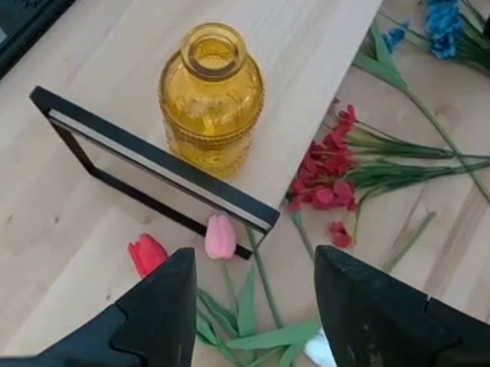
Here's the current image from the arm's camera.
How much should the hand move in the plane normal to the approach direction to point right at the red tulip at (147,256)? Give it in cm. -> Left 7.7 centimeters, down 15.7 centimeters.
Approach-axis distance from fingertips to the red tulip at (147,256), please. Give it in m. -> Roughly 0.279 meters.
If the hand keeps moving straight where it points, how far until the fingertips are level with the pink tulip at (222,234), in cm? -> Roughly 29.9 centimeters.
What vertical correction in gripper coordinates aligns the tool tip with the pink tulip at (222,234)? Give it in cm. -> Down 14.2 centimeters.
